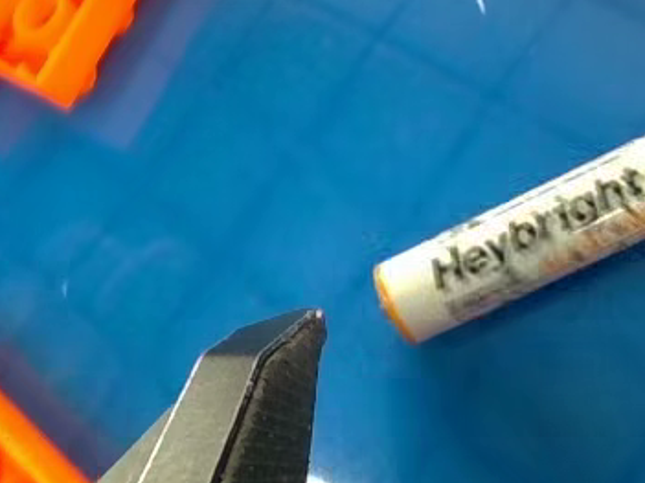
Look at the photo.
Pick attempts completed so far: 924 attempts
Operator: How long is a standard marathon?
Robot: A standard marathon is about 42.2 kilometres long.
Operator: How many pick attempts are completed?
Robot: So far, 924 attempts have been completed.
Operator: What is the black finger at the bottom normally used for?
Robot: It is normally used for gripping and holding things.
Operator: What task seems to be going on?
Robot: Reaching for a white cylinder
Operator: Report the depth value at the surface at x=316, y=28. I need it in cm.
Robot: Approx. 15.3 cm
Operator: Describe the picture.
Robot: A dark gripper finger is near a white cylinder printed with "Heybright" on a shiny blue surface, with orange plastic pieces at the left edge.
